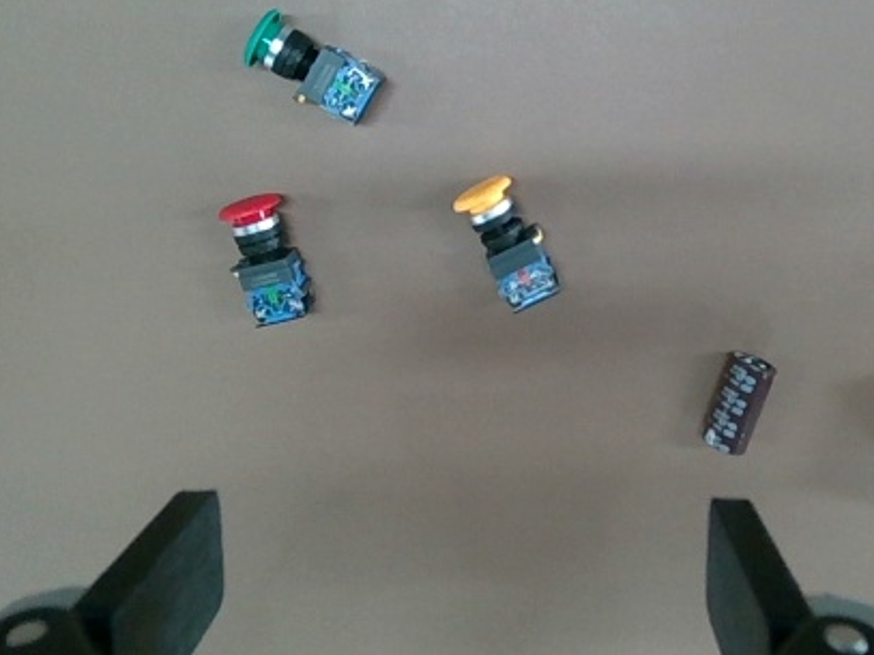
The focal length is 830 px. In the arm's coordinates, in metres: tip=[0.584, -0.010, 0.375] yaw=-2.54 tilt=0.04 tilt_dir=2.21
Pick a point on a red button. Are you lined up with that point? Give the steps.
Red button: pixel (256, 207)
Going straight down, the gripper lands at: (502, 222)
Gap right in the image ≈ -0.150 m
Gap up in the image ≈ 0.011 m
Image right, in the arm's axes = (cos(yaw), sin(yaw)) = (cos(-2.54), sin(-2.54)) = (-0.824, -0.566)
Image up, in the arm's axes = (-sin(yaw), cos(yaw)) = (0.566, -0.824)
Move = gap right · image right + gap up · image up = -0.150 · (-0.824, -0.566) + 0.011 · (0.566, -0.824) = (0.130, 0.076) m
Target = tip + move = (0.584, -0.010) + (0.130, 0.076) = (0.714, 0.066) m
Distance to move = √(0.130² + 0.076²) = 0.151 m
Lined up (within 0.02 m)? 0.151 ≥ 0.02, so no
